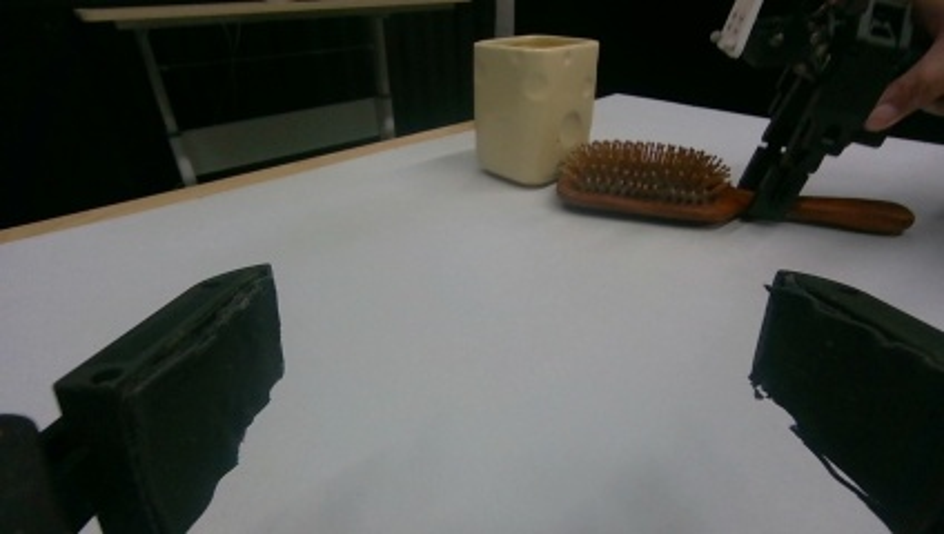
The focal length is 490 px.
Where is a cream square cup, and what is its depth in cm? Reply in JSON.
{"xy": [535, 70], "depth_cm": 36.3}
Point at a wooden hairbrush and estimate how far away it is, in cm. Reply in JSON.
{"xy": [644, 179], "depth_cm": 34.3}
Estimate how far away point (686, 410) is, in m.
0.200
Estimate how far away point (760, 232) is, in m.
0.335
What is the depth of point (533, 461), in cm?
18.1
